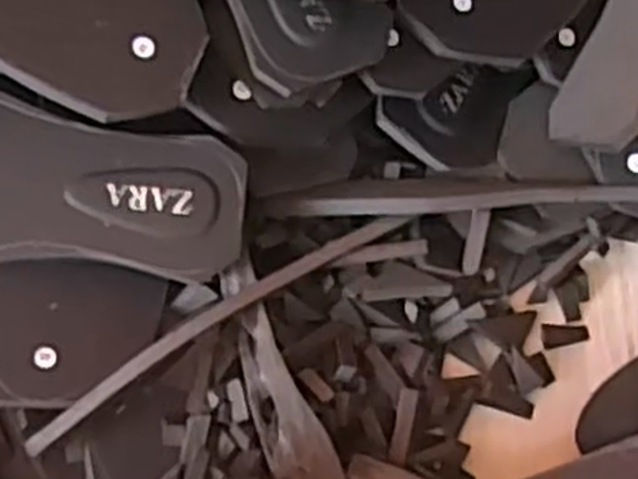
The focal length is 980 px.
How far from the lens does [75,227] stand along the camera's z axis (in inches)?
21.17

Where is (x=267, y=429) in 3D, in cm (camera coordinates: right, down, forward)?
(-2.8, 10.3, 53.0)

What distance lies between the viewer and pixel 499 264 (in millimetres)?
600

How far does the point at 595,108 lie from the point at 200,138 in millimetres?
227

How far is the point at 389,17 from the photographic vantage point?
553mm

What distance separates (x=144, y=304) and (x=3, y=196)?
0.094 meters

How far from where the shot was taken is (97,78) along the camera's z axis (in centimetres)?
51.9

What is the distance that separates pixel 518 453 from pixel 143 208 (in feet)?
0.824

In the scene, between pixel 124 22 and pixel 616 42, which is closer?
pixel 124 22

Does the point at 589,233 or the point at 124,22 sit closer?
the point at 124,22

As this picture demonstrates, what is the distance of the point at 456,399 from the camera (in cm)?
55.8

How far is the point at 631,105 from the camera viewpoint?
21.17 inches

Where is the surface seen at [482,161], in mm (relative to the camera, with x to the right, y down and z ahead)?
(102, -49, 608)

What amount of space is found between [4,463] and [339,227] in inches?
9.02

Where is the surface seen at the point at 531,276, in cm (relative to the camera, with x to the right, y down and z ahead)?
(13.0, 2.3, 59.1)

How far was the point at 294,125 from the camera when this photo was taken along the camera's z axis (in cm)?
57.6

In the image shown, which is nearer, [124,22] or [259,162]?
[124,22]

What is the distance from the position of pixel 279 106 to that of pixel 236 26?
0.168 feet

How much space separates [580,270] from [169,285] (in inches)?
9.71

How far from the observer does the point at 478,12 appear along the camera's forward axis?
1.895 feet

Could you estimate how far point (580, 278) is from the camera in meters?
0.591
